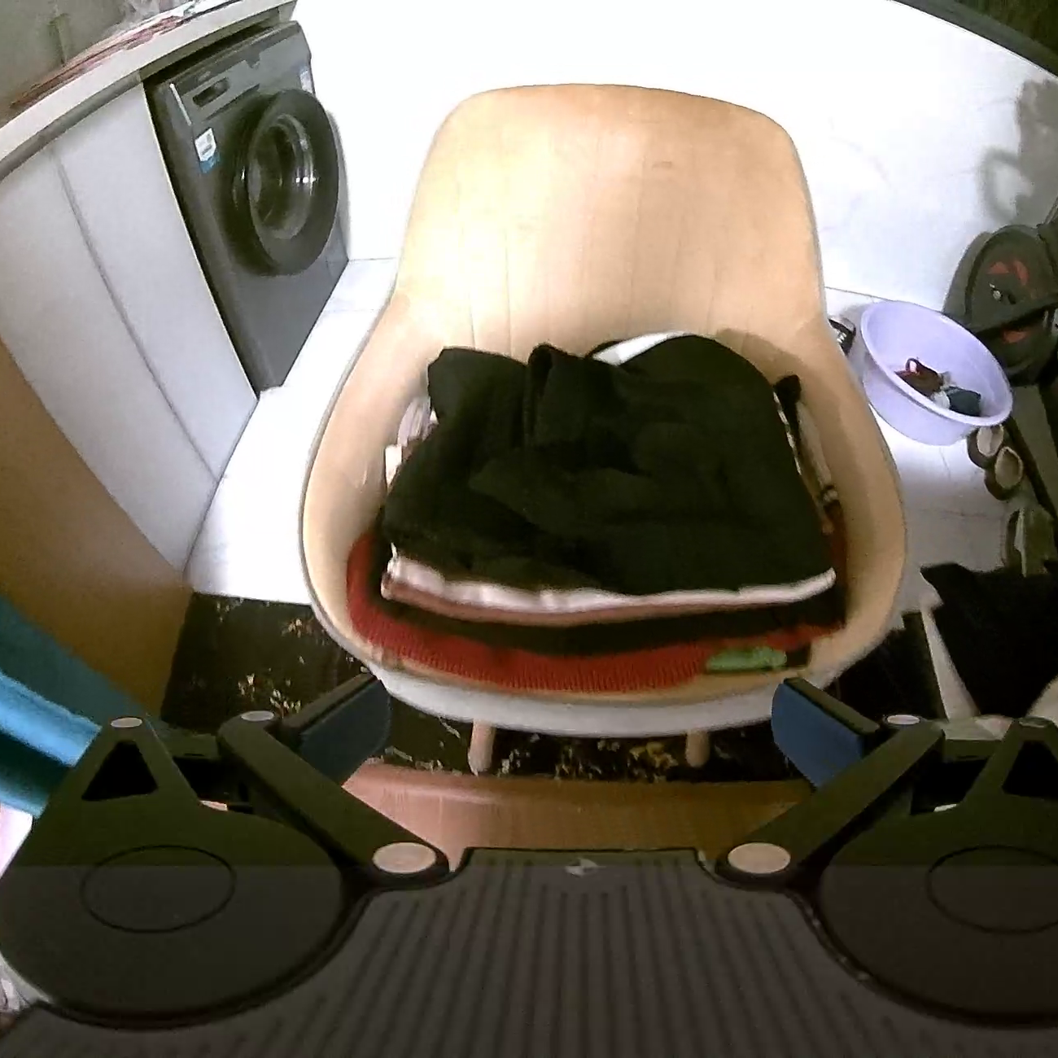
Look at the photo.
Counting pixel columns from the left edge, does the grey washing machine near (251,152) come after the middle column? -> No.
For the part of the grey washing machine near (251,152) to be deleted by the crop, which half of the frame should be trimmed off, right or left? -> Left.
